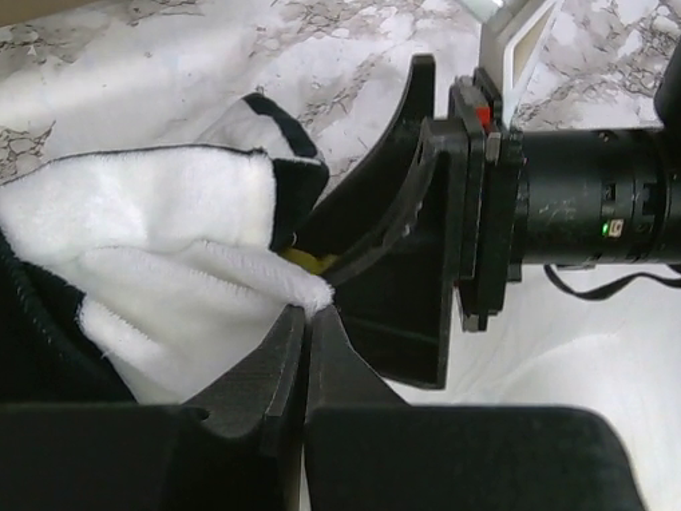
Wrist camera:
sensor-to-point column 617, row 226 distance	7.6 inches
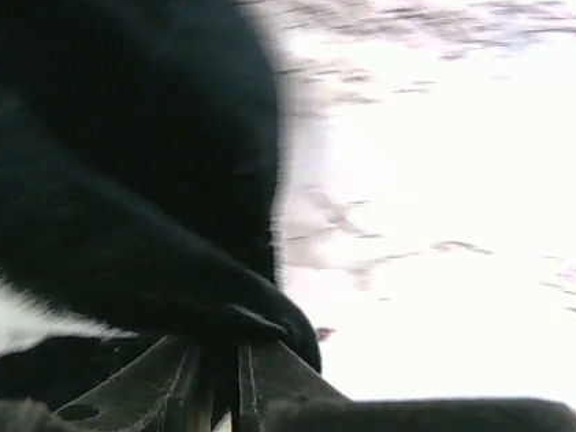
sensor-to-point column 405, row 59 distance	6.5 inches
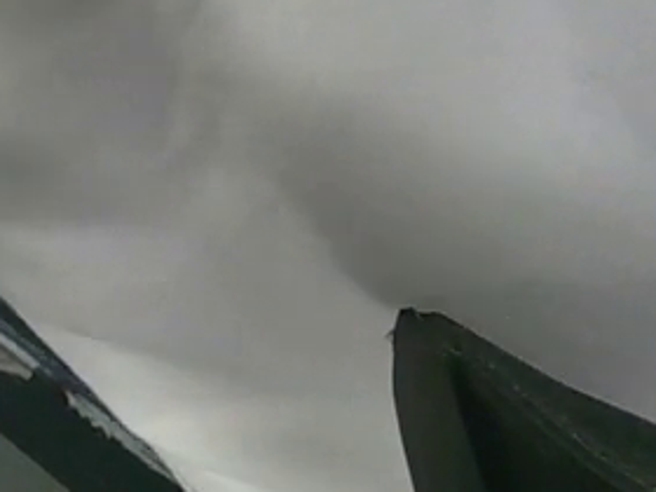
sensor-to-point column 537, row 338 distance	6.2 inches
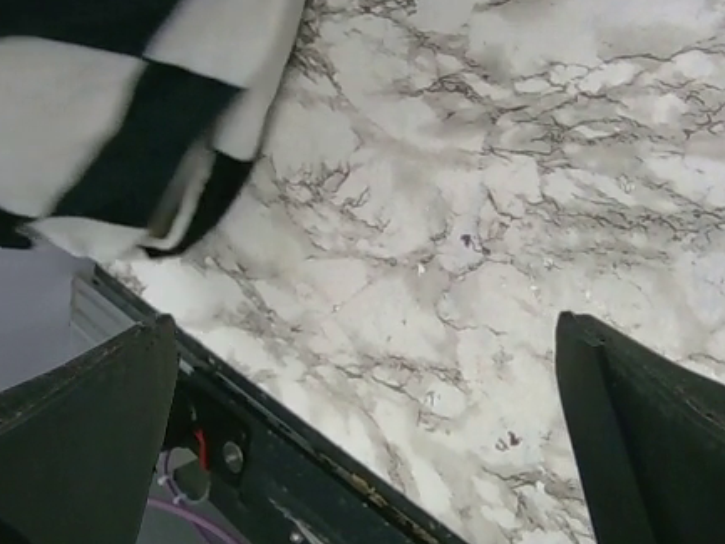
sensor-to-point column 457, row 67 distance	17.1 inches
